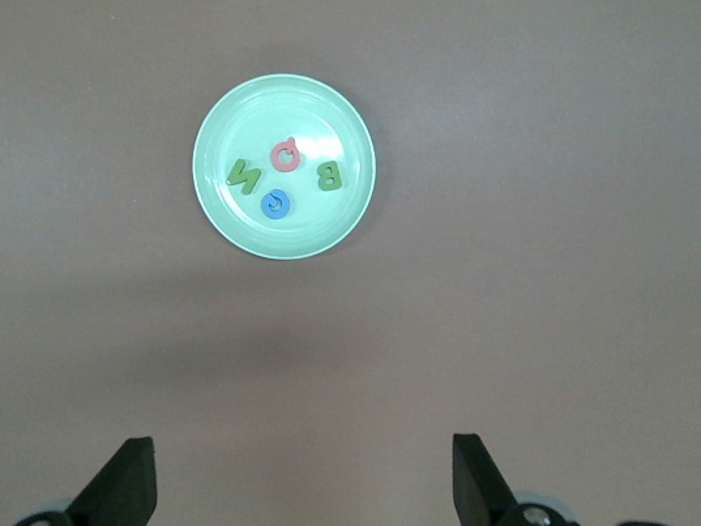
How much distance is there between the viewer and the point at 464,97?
1.829 feet

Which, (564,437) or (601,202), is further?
(564,437)

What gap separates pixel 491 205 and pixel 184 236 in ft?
1.154

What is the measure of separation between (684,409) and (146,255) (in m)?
0.664

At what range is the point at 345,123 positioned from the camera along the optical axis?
1.806 feet

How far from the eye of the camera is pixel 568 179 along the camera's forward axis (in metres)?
0.571

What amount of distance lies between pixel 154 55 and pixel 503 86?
385 mm

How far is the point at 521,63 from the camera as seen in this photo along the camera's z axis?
553 millimetres

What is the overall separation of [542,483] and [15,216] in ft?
2.314

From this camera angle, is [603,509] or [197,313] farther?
[603,509]

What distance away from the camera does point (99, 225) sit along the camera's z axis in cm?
57.3

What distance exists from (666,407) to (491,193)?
33.6 centimetres

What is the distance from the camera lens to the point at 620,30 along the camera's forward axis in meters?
0.549

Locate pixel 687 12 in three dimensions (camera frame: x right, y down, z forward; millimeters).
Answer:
(362, -270, 547)

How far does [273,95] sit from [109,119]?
0.619 ft

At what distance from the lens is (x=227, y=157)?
0.560m

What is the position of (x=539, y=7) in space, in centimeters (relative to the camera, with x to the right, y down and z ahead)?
(20.4, -27.6, 54.5)

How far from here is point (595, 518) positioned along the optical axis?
63.0cm

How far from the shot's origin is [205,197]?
55.0cm

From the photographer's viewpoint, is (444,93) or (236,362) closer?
(444,93)

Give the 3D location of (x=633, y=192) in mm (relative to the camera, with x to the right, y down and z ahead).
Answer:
(319, -80, 574)
